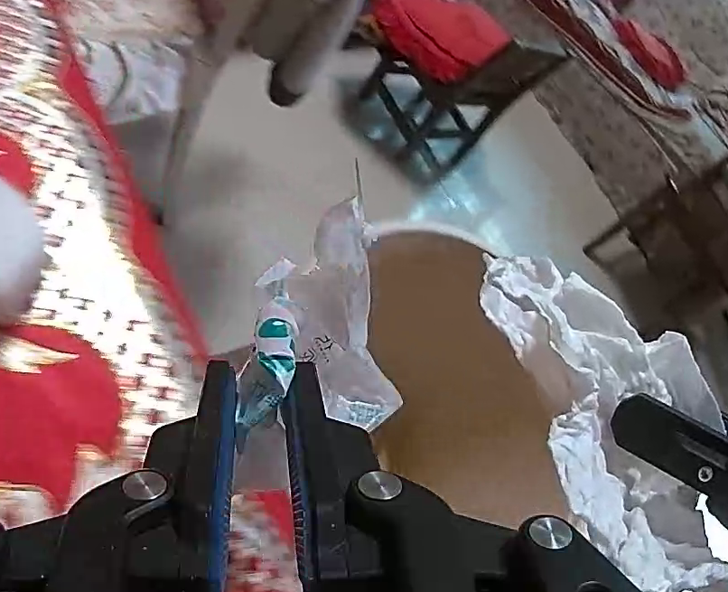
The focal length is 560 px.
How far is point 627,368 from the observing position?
0.169 m

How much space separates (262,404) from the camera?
0.400ft

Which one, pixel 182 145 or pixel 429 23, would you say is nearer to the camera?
pixel 182 145

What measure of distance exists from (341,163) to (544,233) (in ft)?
2.411

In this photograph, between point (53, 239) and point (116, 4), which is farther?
point (116, 4)

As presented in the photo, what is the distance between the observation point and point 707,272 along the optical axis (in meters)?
1.491

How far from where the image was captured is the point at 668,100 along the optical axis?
6.214 ft

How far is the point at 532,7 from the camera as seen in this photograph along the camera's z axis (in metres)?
1.961

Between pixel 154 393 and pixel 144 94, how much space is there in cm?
60.5

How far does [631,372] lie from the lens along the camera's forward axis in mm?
169

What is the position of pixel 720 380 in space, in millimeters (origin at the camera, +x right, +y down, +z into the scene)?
(1538, 385, 2007)

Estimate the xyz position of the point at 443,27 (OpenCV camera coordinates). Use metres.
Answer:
(0.219, -0.654, 1.266)

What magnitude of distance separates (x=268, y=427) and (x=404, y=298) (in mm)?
328

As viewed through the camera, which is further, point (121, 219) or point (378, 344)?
point (378, 344)

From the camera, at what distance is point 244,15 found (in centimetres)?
69.4

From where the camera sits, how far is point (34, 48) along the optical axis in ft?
0.772

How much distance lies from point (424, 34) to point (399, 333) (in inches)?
39.19

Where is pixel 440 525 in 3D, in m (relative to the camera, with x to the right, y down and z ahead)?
(0.012, 0.032, 0.074)

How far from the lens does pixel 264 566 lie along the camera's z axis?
19.3cm

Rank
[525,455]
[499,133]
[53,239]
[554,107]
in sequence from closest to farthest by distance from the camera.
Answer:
1. [53,239]
2. [525,455]
3. [499,133]
4. [554,107]

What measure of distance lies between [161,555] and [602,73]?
2.209 meters

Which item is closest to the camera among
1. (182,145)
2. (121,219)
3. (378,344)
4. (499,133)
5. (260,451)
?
(260,451)

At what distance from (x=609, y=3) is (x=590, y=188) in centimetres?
88.1
